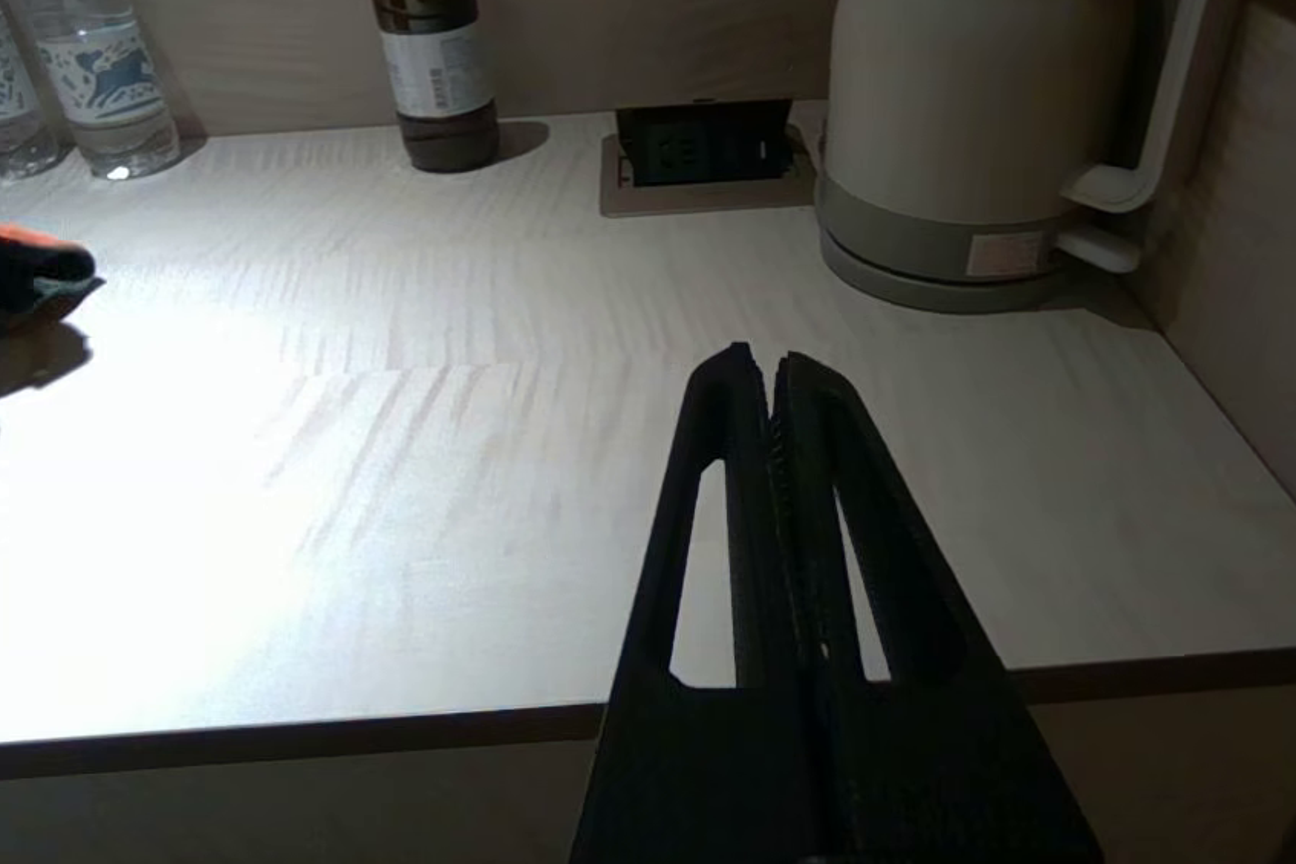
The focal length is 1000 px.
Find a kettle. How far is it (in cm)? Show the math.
Pixel: (970, 188)
Opposite edges: (831, 66), (1183, 112)
Size in the image = sqrt((1183 - 831)**2 + (112 - 66)**2) = 355 px
Actual size ~ 16.4 cm
Depth = focal length * actual size / size in the image = 1000 * 16.4 / 355 = 46.2 cm
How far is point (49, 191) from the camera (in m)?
0.659
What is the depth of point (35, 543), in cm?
38.9
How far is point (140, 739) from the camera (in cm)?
31.9
